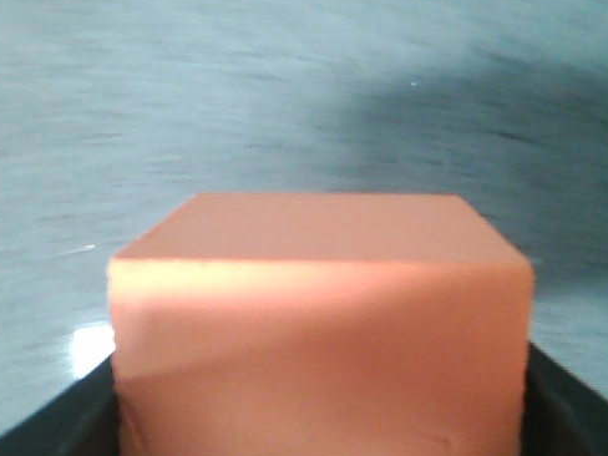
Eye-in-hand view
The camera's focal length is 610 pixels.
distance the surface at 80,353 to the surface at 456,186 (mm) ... 147
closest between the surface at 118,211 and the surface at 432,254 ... surface at 432,254
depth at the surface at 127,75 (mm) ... 216
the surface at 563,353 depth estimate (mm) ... 200
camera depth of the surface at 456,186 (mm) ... 202
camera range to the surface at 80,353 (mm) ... 229
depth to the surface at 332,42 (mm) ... 204
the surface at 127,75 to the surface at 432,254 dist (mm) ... 160
